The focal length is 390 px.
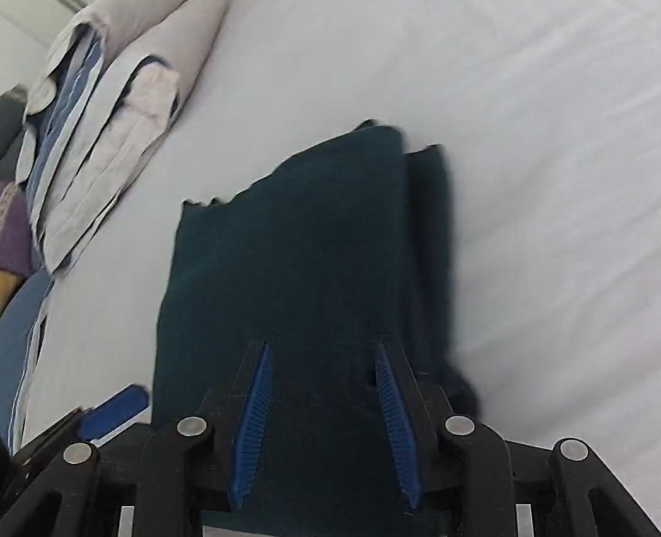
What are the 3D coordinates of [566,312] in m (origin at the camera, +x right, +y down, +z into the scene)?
(0.109, 0.021, 0.156)

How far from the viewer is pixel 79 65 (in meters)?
0.641

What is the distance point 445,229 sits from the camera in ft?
0.701

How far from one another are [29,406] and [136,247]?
0.649 meters

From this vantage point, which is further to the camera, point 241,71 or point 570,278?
point 241,71

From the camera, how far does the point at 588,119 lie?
7.01 inches

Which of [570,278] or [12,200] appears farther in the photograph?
[12,200]

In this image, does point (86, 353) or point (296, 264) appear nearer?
point (296, 264)

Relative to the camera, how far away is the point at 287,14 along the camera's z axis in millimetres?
601

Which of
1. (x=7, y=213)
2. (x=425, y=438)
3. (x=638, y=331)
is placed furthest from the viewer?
(x=7, y=213)

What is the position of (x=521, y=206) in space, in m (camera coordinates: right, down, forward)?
(0.104, -0.033, 0.192)

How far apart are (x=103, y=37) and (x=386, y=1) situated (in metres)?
0.581

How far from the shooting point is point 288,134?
1.285 ft

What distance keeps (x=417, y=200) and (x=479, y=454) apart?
0.580ft

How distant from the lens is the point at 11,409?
2.503 ft

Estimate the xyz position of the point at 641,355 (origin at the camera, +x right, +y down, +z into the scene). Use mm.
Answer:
(132, 39, 124)

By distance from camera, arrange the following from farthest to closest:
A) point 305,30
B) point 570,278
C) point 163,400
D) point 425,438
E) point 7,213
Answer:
1. point 7,213
2. point 305,30
3. point 163,400
4. point 570,278
5. point 425,438

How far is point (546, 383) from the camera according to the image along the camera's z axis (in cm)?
15.0

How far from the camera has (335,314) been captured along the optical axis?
20.6cm

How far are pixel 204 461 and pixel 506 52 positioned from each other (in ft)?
1.007

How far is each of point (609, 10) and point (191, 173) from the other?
0.537 m

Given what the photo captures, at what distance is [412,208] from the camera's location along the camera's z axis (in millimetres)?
225

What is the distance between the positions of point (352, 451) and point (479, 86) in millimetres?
249
